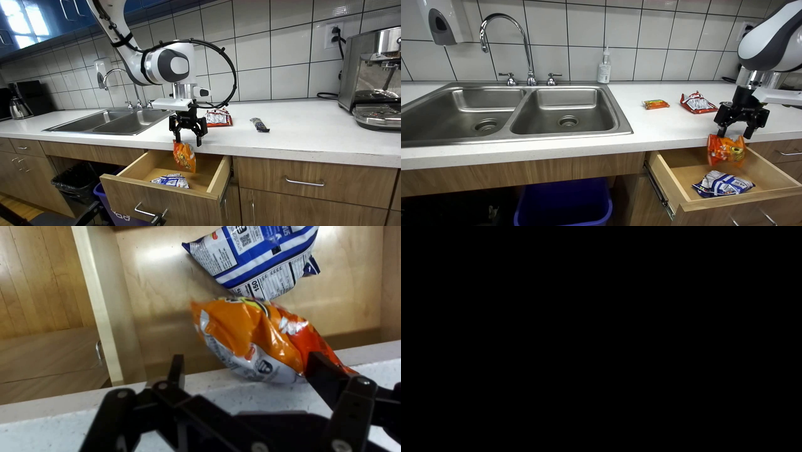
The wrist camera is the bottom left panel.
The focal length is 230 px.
Query: From this vantage point, how far off is the orange bag at x=247, y=330? Roughly is fine.
Result: 16 centimetres
Query: distance camera the spot at x=1, y=244
Roughly is fine.
Result: 91 centimetres
Query: Check whether the spot at x=208, y=276 lies at a greater depth than the spot at x=43, y=413. Return a boolean.
Result: True
Query: how far the orange bag at x=247, y=330 from the spot at x=43, y=413
Roughly is fine.
Result: 17 centimetres
